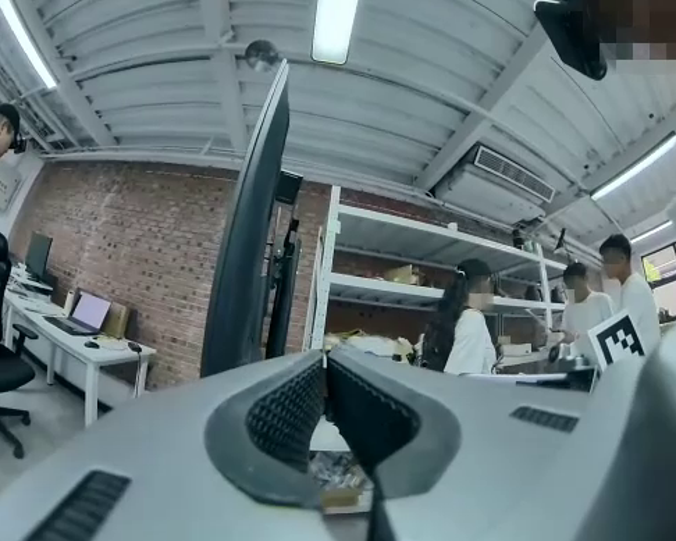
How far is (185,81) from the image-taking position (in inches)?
44.70

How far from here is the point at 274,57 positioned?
813 millimetres

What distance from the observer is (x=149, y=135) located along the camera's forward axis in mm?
1657

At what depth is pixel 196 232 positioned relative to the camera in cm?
161.4

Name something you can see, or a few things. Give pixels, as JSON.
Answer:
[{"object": "screen", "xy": [246, 231]}]

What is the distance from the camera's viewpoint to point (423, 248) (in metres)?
1.646

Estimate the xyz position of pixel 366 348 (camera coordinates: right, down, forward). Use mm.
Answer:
(178, 480, 1267)

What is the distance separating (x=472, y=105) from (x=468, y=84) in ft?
0.900

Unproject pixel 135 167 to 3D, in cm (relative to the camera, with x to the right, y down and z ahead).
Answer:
(-228.0, -112.3, 159.1)

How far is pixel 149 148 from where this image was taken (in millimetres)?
1609

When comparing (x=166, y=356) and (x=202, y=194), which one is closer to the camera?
(x=166, y=356)

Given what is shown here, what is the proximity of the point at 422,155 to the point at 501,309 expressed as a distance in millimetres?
1681

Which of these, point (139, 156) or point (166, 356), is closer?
point (166, 356)

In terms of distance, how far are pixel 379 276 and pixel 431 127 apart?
57.32 inches

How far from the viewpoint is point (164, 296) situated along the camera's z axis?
1.438m

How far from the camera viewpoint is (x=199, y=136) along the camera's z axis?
1.780 meters

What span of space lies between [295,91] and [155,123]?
171.6cm

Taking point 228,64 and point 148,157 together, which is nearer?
point 228,64
